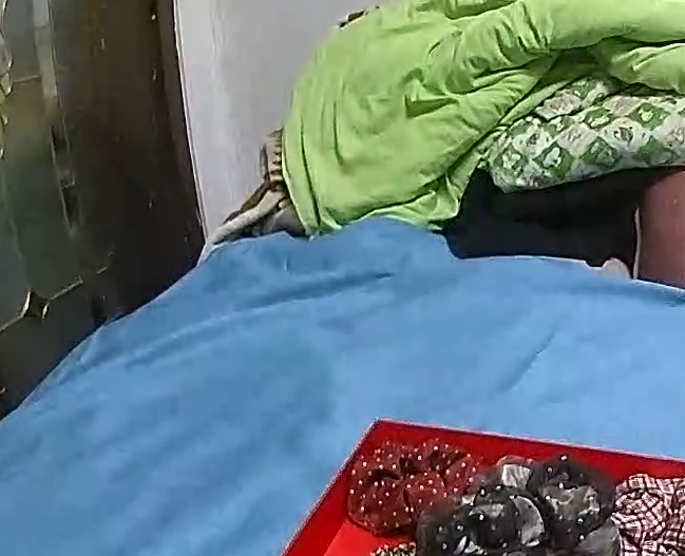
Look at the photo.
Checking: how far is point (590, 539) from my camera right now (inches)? approx. 10.2 in
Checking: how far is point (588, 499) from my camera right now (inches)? approx. 10.6 in
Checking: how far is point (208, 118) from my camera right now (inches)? approx. 50.2 in
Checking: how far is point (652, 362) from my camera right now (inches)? approx. 20.3 in
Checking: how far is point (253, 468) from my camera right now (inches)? approx. 16.9 in
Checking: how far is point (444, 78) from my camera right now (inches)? approx. 30.9 in
